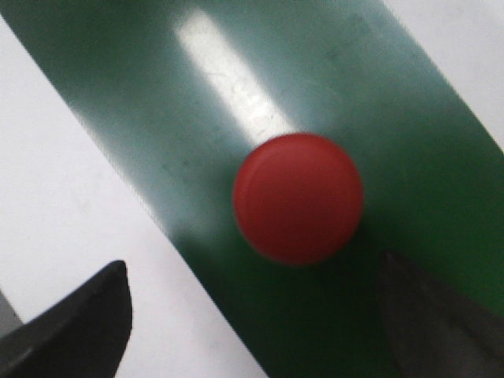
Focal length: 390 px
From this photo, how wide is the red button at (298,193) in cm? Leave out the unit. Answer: 3.9
